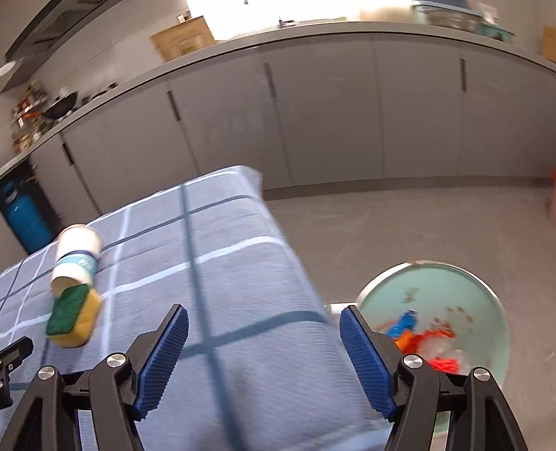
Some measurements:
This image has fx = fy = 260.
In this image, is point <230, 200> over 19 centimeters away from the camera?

yep

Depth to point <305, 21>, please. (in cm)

116.6

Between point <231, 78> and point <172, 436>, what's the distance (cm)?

110.1

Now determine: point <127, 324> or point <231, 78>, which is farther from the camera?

point <231, 78>

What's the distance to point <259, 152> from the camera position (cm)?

113.3

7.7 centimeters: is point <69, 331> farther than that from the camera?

yep

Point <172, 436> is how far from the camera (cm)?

12.0

